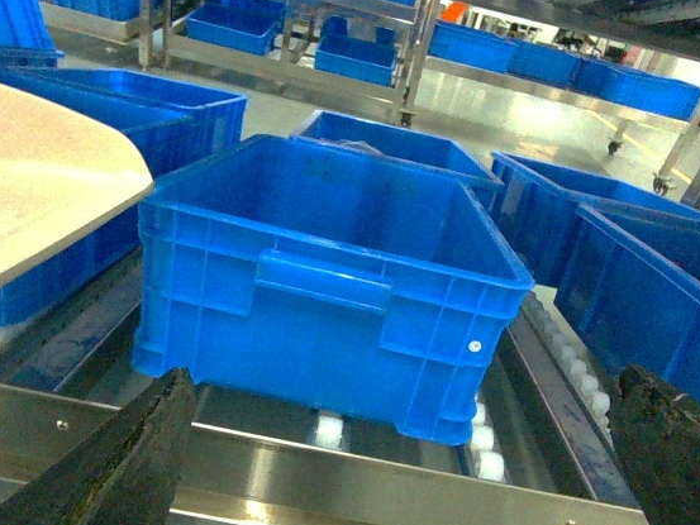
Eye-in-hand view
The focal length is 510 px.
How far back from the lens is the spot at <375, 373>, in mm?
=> 415
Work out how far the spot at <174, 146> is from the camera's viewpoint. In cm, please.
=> 74.2
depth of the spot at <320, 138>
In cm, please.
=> 112.9
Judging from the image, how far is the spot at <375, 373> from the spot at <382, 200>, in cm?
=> 40.9
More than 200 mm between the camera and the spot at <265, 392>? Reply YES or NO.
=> YES
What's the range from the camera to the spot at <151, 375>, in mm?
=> 426
